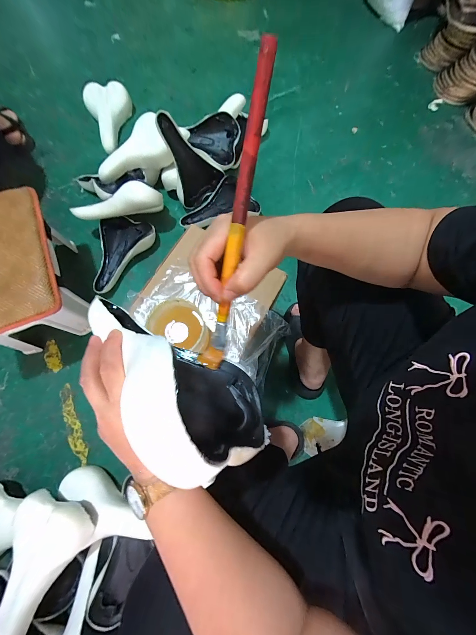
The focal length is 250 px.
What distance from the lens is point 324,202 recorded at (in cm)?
92.2

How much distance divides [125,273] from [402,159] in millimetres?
1123

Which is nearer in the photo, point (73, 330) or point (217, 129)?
point (73, 330)

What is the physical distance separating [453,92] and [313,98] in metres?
0.560

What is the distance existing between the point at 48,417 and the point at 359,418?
746mm

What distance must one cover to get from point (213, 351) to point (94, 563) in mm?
614

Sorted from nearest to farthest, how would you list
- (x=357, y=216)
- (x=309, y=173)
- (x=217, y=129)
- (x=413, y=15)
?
(x=357, y=216) → (x=217, y=129) → (x=309, y=173) → (x=413, y=15)

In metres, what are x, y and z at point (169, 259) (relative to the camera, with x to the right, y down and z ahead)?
(-0.144, -0.122, 0.531)

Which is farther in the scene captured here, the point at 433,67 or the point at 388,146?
the point at 433,67

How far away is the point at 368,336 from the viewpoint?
1.277 ft

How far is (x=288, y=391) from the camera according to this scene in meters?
0.705

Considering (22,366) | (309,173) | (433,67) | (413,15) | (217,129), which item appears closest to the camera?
(22,366)

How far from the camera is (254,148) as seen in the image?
195 mm

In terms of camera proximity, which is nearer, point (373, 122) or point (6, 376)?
point (6, 376)

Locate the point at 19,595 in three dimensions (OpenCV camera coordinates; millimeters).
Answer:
(-398, 507, 461)

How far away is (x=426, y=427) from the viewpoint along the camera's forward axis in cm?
21.6

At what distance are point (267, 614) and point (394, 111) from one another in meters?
1.550

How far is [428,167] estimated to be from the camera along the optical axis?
97.0cm

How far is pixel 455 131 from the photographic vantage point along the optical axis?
102.1 centimetres

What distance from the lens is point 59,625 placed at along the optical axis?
0.506 m

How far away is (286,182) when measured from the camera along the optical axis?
910 mm

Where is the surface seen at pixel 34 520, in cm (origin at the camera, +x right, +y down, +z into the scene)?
(-39.8, 39.6, 49.5)

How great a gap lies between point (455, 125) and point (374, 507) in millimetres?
1467
